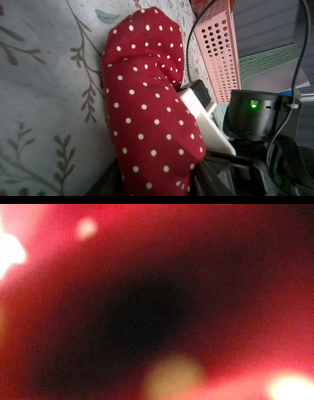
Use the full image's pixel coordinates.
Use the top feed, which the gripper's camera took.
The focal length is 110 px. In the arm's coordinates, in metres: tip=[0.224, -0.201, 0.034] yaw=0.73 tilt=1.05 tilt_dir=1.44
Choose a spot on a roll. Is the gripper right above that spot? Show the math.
Roll: at (144, 84)
Where the gripper would land: (135, 153)
Error right in the picture: about -0.025 m (as if seen from straight overhead; perspective puts the point's pixel right of the landing spot)
Error up in the picture: about 0.056 m
Picture right, in the arm's axes = (cos(yaw), sin(yaw)) = (cos(0.73), sin(0.73)) = (0.745, 0.667)
Picture up, in the arm's axes = (-sin(yaw), cos(yaw)) = (-0.667, 0.745)
Move = error right * picture right + error up * picture up = -0.025 * (0.745, 0.667) + 0.056 * (-0.667, 0.745) = (-0.056, 0.025) m
Target = tip + move = (0.224, -0.201) + (-0.056, 0.025) = (0.168, -0.176) m
Length of the move = sqrt((-0.056)^2 + 0.025^2) = 0.061 m
Lined up (within 0.02 m)? 0.061 >= 0.02, so no
